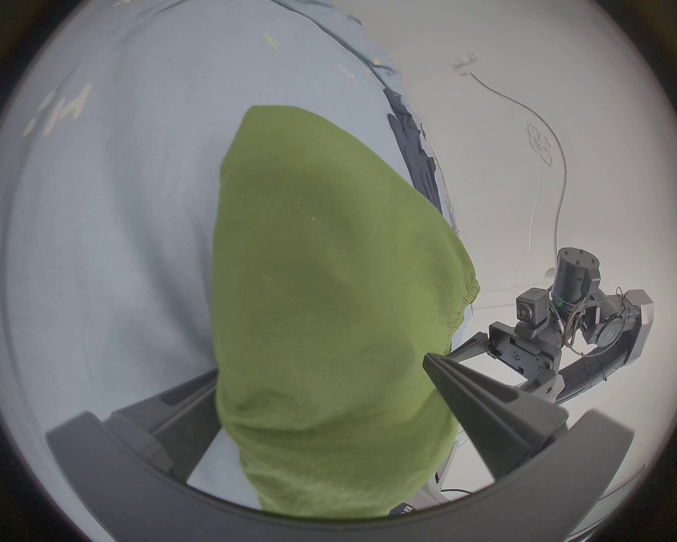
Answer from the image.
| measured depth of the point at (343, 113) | 194 millimeters |
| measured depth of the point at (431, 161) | 579 millimeters |
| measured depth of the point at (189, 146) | 67 millimeters |
